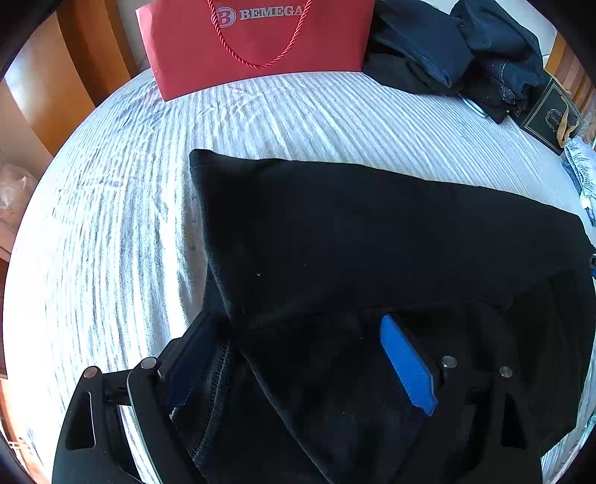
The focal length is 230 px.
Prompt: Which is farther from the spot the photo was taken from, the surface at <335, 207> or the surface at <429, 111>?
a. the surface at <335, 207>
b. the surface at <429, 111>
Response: b.

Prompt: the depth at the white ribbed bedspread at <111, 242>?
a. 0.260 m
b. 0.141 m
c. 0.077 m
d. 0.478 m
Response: b.

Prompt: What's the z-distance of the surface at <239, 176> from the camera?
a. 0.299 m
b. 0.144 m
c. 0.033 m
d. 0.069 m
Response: b.

